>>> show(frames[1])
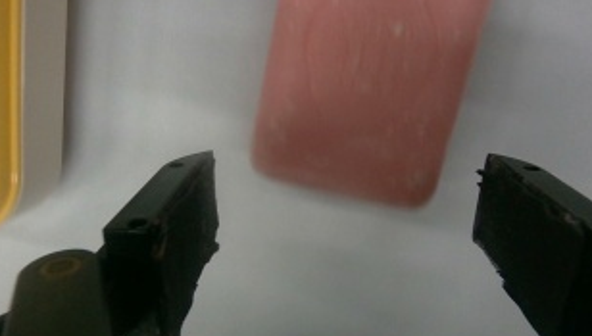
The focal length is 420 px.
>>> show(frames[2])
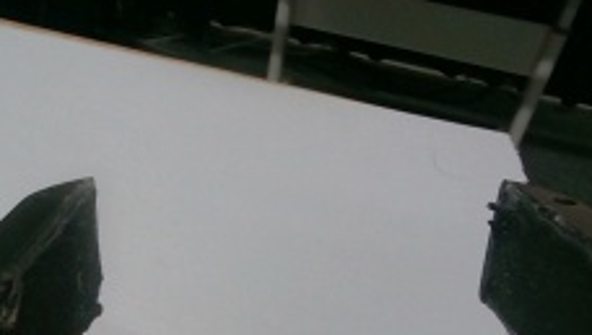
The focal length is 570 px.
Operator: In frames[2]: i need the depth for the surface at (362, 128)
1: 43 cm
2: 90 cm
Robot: 1
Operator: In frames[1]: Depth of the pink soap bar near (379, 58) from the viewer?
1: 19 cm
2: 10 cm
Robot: 2
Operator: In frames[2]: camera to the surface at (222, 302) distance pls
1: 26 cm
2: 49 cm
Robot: 1
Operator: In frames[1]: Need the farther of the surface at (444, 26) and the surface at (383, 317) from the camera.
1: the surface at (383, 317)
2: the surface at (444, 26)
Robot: 1
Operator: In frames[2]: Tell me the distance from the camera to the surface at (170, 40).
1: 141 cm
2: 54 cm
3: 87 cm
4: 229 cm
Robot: 4
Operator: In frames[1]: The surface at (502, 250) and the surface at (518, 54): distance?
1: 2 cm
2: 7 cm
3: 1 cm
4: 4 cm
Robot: 2
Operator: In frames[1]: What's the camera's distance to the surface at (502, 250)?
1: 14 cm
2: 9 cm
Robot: 2
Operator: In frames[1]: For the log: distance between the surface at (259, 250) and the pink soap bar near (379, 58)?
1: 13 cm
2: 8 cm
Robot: 2
